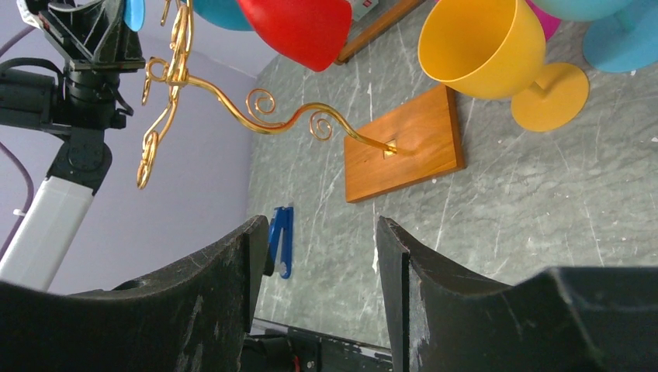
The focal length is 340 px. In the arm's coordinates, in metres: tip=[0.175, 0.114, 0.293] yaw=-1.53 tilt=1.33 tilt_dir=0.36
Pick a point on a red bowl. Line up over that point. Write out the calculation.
Red bowl: at (303, 26)
Going straight down, the gripper lands at: (567, 259)
Gap right in the image ≈ -0.114 m
Gap up in the image ≈ 0.223 m
Image right, in the arm's axes = (cos(yaw), sin(yaw)) = (cos(-1.53), sin(-1.53)) = (0.041, -0.999)
Image up, in the arm's axes = (-sin(yaw), cos(yaw)) = (0.999, 0.041)
Move = gap right × image right + gap up × image up = -0.114 × (0.041, -0.999) + 0.223 × (0.999, 0.041) = (0.218, 0.123) m
New position = tip + move = (0.175, 0.114) + (0.218, 0.123) = (0.393, 0.237) m
Length of the move = √(0.218² + 0.123²) = 0.250 m
Lined up before the move (within 0.02 m)? 0.250 ≥ 0.02, so no
